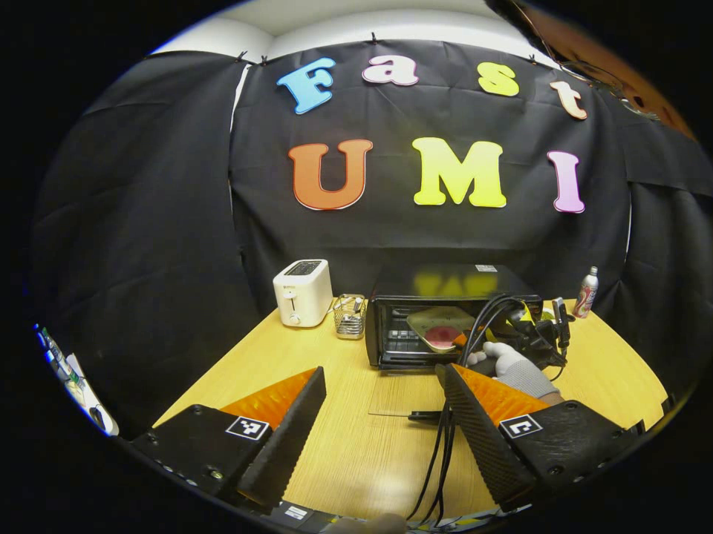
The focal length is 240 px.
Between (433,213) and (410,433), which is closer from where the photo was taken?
(410,433)

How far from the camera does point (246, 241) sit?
83.9 centimetres

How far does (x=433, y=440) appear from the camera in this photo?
0.251 metres

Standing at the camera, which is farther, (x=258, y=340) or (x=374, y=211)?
(x=374, y=211)

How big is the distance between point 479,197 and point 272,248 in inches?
29.71

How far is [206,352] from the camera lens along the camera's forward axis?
27.81 inches

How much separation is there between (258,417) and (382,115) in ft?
2.963

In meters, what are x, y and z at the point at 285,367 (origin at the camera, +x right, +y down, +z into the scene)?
(-0.159, 0.241, 0.452)

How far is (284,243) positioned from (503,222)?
76.4 centimetres

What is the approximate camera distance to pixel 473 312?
0.352 metres

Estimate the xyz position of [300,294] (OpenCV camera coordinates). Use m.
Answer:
(-0.138, 0.076, 0.566)

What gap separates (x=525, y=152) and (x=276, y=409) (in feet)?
3.267

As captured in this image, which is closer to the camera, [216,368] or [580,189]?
[216,368]

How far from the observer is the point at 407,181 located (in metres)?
0.710

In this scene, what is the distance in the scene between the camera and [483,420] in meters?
0.069

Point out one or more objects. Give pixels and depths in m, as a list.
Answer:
- table (362, 445): 0.261 m
- oven (450, 284): 0.420 m

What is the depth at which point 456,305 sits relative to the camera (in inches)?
13.92

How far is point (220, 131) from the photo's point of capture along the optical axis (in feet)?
2.114
